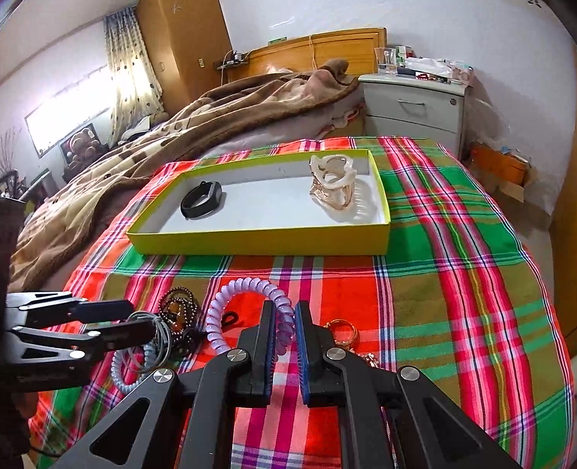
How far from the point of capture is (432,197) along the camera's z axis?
0.764 feet

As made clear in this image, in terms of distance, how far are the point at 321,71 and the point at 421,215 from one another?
868 millimetres

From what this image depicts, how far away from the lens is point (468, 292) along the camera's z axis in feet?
0.47

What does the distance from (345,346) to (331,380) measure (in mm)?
76

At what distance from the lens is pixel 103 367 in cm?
14.3

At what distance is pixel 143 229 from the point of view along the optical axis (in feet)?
0.87

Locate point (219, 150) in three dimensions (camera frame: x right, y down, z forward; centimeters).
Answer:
(-18.0, -22.4, 59.2)

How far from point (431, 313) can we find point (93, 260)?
409 mm

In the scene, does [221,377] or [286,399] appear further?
[286,399]

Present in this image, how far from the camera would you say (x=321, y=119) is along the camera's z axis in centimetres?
74.0

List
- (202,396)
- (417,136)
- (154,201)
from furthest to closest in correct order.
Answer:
(417,136) > (154,201) > (202,396)

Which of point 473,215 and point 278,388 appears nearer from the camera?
point 278,388

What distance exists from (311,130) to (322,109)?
9.1cm

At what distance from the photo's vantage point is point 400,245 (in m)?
0.19

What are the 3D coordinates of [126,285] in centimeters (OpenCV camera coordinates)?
(-17.9, 5.4, 21.6)

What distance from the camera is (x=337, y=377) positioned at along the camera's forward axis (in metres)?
0.07

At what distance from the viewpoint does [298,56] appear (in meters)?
1.25

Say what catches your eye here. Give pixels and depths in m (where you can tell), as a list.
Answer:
- brown blanket (207, 115)
- gold ring (343, 331)
- plaid cloth (459, 279): 0.153 m
- purple spiral hair tie (242, 287)
- white nightstand (413, 104): 0.669 m
